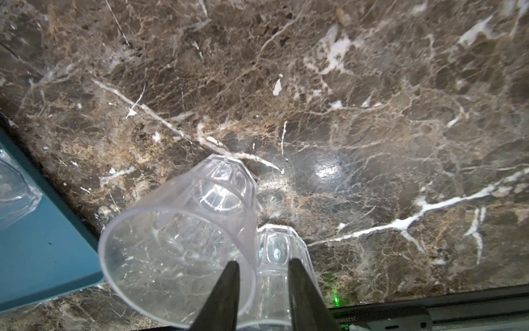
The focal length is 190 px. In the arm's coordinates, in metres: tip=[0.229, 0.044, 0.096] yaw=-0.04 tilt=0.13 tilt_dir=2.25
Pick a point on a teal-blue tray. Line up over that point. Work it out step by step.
Teal-blue tray: at (48, 246)
Going straight down, the gripper lands at: (270, 185)
Error right in the picture ~ -0.257 m
Error up in the picture ~ -0.082 m
Picture right, in the arm's axes = (cos(yaw), sin(yaw)) = (cos(-0.04), sin(-0.04)) = (0.999, -0.040)
Picture up, in the arm's axes = (-sin(yaw), cos(yaw)) = (0.040, 0.999)
Move = error right * picture right + error up * picture up = -0.257 * (0.999, -0.040) + (-0.082) * (0.040, 0.999) = (-0.260, -0.072) m
New position = tip + move = (0.229, 0.044) + (-0.260, -0.072) = (-0.031, -0.028) m
Distance to move = sqrt((-0.260)**2 + (-0.072)**2) = 0.270 m
Lined up before the move (within 0.02 m)? 0.270 >= 0.02, so no
